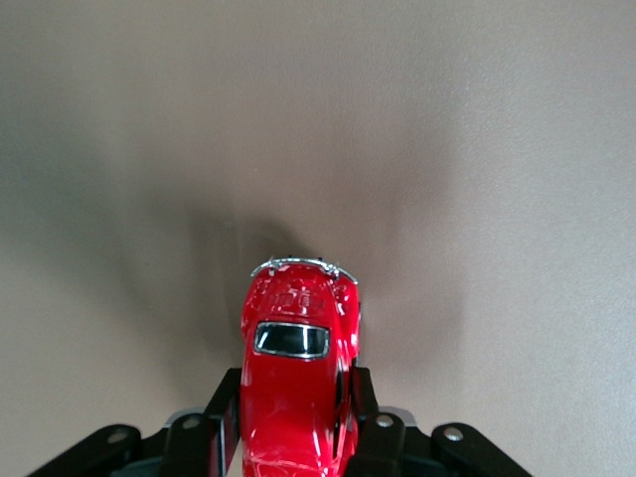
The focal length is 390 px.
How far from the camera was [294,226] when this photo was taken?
145 millimetres

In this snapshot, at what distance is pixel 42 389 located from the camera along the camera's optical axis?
0.189 metres

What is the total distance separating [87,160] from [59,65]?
3.6 cm

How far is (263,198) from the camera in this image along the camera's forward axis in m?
0.145

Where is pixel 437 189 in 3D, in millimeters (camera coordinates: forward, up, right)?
(133, 18, 40)

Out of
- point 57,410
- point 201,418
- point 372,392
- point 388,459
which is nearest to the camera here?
point 388,459

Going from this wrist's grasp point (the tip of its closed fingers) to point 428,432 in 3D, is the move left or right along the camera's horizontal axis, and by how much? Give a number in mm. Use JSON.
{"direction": "right", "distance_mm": 55}

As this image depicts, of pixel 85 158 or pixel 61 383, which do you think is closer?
pixel 85 158

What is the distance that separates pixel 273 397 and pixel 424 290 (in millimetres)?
66

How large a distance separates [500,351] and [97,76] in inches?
7.23

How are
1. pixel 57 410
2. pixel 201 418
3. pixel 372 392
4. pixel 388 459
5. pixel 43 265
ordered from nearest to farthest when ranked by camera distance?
pixel 388 459, pixel 201 418, pixel 372 392, pixel 43 265, pixel 57 410

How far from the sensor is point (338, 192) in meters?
0.139

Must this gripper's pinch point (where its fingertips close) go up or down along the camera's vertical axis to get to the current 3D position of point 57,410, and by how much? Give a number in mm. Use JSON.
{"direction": "down", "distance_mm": 22}

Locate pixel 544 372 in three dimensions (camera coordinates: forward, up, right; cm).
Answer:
(14.2, -4.8, 8.3)

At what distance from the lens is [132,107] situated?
0.145m

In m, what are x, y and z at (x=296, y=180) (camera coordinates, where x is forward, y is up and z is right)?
(0.141, 0.023, -0.009)

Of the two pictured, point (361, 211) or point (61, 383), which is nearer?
point (361, 211)

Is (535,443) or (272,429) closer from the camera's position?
(272,429)

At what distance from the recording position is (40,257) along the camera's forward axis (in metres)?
0.170

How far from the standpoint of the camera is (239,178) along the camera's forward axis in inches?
5.69

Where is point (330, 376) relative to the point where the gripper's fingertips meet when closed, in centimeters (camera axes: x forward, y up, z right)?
(-3.6, 1.8, 1.3)

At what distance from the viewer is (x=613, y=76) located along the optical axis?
4.53 inches

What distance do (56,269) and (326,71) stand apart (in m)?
0.145

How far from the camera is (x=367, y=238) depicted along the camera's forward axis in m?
0.142

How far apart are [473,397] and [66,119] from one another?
19.4 centimetres

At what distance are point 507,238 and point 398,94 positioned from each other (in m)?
0.061

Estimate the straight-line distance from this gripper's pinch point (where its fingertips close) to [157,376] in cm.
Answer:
6.5
